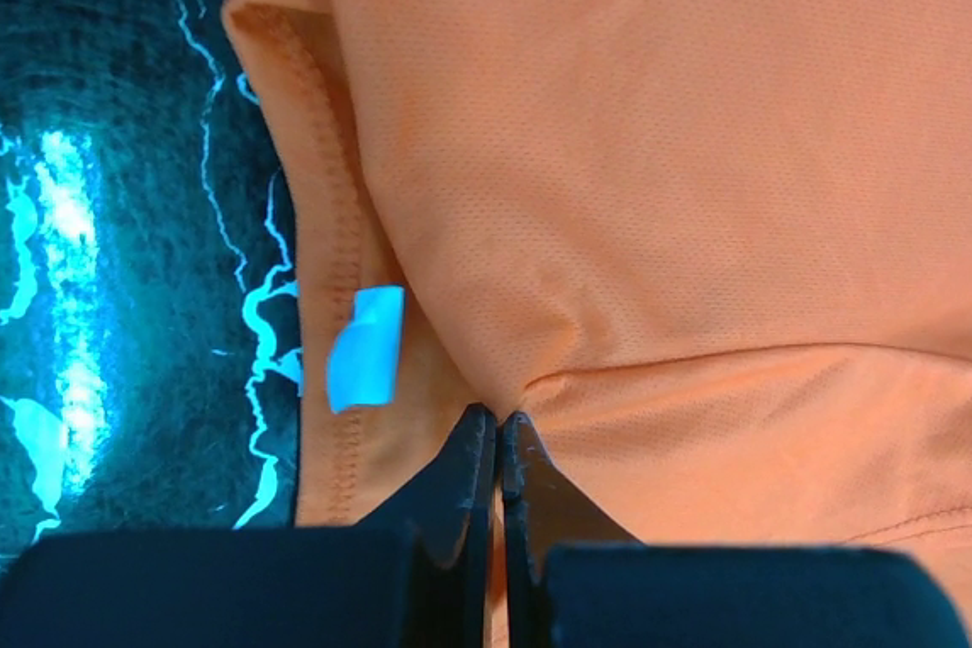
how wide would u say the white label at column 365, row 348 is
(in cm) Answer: I'd say 1.5 centimeters.
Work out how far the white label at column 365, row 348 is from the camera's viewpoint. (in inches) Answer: 5.6 inches or so.
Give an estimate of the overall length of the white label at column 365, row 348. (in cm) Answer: I'd say 2.6 centimeters.
